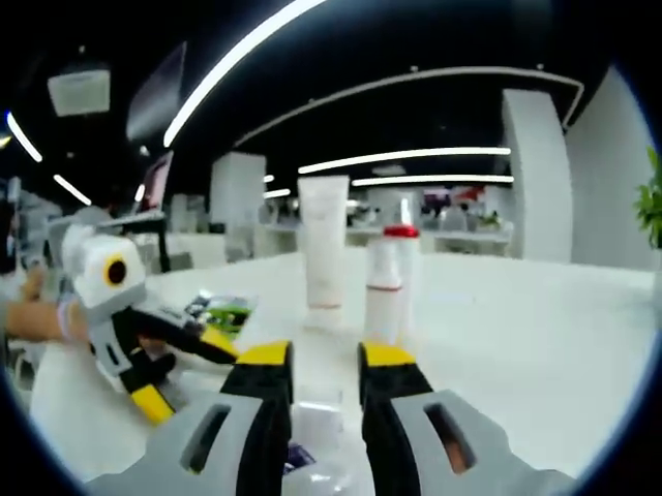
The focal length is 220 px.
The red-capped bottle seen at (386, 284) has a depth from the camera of 16.5 cm.
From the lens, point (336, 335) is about 25.5 cm away.
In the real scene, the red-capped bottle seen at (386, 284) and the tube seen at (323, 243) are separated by 10.6 cm, point to point.
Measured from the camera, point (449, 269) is 59.0 cm away.
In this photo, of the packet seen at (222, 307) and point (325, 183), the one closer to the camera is point (325, 183).
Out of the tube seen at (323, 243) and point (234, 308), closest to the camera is the tube seen at (323, 243).
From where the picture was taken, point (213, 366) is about 17.5 cm away.
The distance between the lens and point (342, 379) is 17.1 cm.
